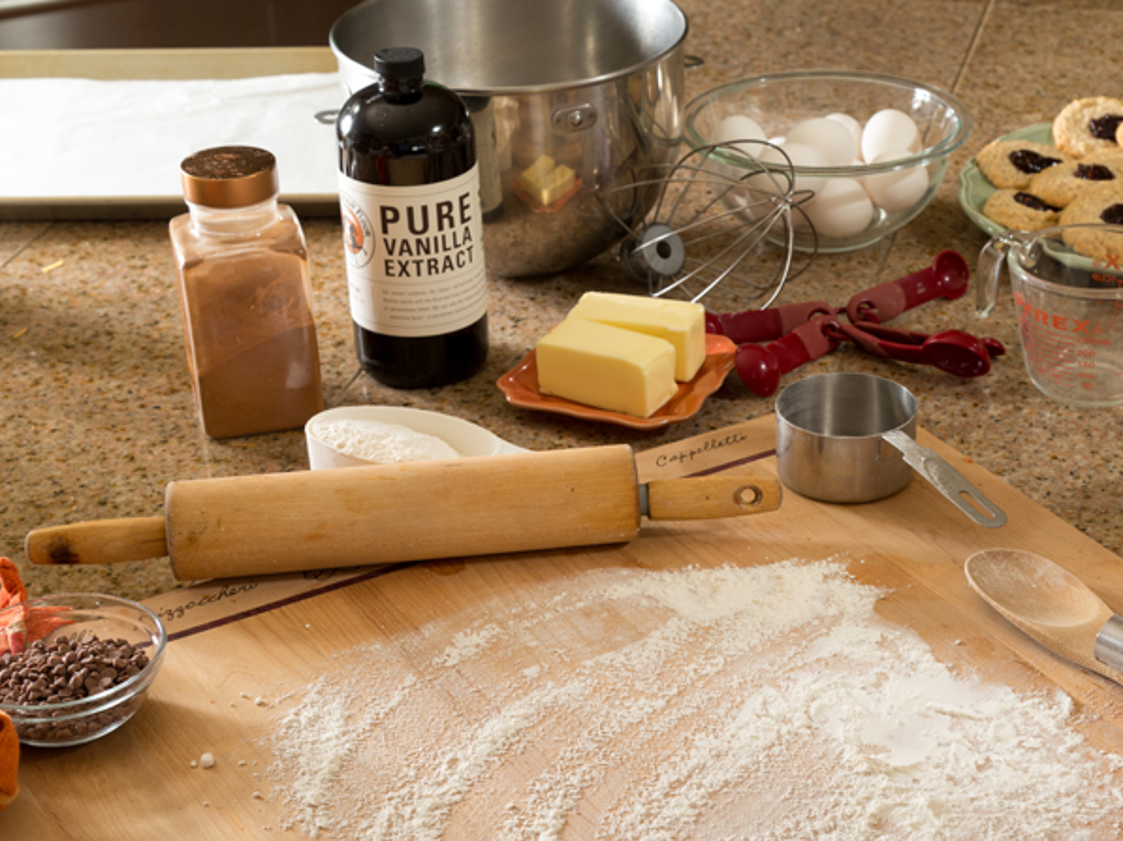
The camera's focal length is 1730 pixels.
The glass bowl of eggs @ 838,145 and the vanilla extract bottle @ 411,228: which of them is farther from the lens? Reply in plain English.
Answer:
I think the glass bowl of eggs.
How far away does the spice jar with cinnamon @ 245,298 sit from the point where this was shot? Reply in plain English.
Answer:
Close to 92.9 centimetres.
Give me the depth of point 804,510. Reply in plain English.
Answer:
It's about 93.8 centimetres away.
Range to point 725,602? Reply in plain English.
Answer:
Looks like 86.5 centimetres.
